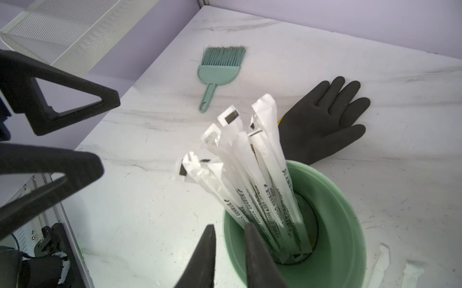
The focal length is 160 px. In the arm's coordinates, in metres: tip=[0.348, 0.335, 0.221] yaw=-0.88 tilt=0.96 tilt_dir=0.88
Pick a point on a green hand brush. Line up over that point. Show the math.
Green hand brush: at (219, 68)
Going straight down, the gripper lands at: (260, 231)
Error right in the picture ≈ -0.077 m
Error up in the picture ≈ 0.350 m
Picture right, in the arm's axes = (cos(yaw), sin(yaw)) = (cos(-0.88), sin(-0.88)) = (0.637, -0.771)
Picture up, in the arm's axes = (-sin(yaw), cos(yaw)) = (0.771, 0.637)
Move = error right · picture right + error up · picture up = -0.077 · (0.637, -0.771) + 0.350 · (0.771, 0.637) = (0.221, 0.282) m
Target = tip + move = (0.348, 0.335) + (0.221, 0.282) = (0.569, 0.617) m
Distance to move = √(0.221² + 0.282²) = 0.358 m
Already lined up (within 0.02 m)? 0.358 ≥ 0.02, so no
